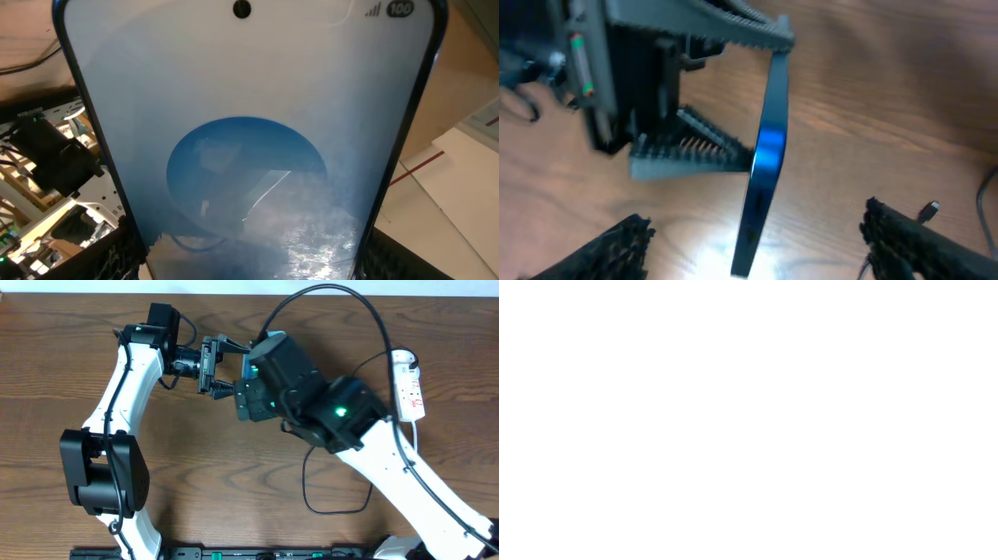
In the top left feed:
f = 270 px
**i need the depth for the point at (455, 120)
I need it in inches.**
32.0

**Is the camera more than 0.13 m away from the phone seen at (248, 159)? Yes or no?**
No

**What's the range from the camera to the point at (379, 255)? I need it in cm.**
8.3

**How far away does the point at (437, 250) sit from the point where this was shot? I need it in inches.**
86.5

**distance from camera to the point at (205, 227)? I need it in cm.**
8.9

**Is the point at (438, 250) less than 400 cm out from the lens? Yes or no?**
Yes

